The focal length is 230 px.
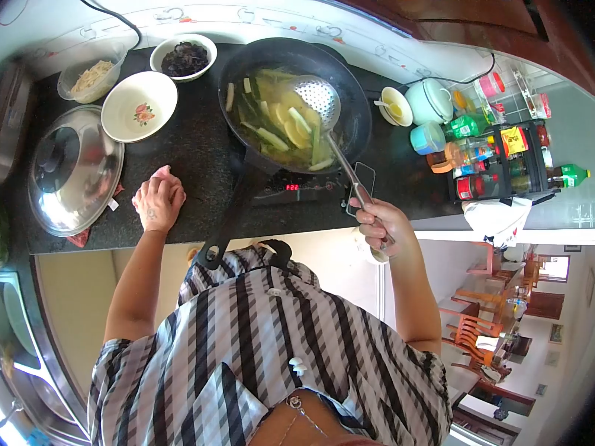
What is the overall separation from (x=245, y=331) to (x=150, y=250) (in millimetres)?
282

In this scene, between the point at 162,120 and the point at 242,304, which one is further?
the point at 162,120

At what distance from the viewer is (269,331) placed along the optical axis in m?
0.202

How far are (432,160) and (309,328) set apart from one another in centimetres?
85.1

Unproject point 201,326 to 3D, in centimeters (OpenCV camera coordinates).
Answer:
(-9.0, 9.9, 18.8)

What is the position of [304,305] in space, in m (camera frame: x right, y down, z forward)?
(0.009, 0.093, 0.245)

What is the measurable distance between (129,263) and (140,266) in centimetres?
2.5

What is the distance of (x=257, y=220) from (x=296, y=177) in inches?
5.40

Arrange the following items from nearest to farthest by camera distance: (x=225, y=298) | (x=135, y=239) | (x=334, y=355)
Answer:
(x=334, y=355) → (x=225, y=298) → (x=135, y=239)

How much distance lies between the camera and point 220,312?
0.203 meters

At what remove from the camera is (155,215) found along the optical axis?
15.42 inches

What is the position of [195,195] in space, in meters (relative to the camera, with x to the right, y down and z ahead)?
(-0.229, -0.063, 0.477)

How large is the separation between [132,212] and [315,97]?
0.499 metres

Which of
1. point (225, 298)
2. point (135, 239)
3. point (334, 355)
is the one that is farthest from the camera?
point (135, 239)

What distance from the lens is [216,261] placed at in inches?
12.61

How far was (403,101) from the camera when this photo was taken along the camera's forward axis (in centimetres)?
69.2

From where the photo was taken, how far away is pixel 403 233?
13.67 inches

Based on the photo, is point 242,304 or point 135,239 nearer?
point 242,304

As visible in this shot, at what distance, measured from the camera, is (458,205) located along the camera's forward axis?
86.6cm

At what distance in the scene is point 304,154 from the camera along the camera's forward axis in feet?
1.544

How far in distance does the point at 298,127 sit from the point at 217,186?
0.226 metres

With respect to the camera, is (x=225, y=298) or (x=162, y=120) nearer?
(x=225, y=298)

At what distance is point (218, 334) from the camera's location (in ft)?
0.606
